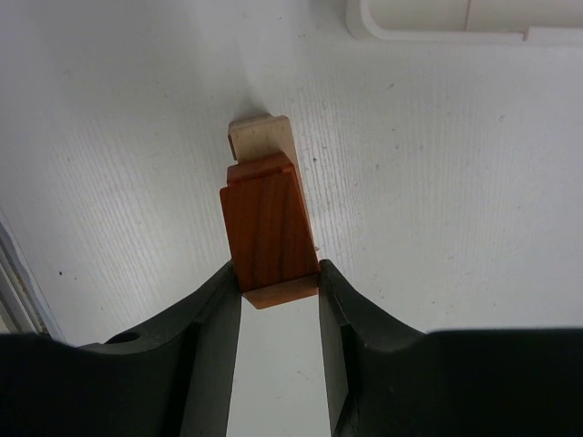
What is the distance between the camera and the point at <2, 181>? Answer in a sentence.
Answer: It's about 23.3 centimeters away.
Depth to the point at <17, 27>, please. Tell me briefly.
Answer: Close to 20.5 centimeters.
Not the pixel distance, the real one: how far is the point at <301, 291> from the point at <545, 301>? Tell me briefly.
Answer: Estimated: 31.7 centimeters.
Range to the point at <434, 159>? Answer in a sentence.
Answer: The depth is 27.4 centimeters.
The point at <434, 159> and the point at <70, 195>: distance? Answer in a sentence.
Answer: The distance is about 26.3 centimeters.
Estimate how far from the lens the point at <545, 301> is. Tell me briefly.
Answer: Close to 34.6 centimeters.
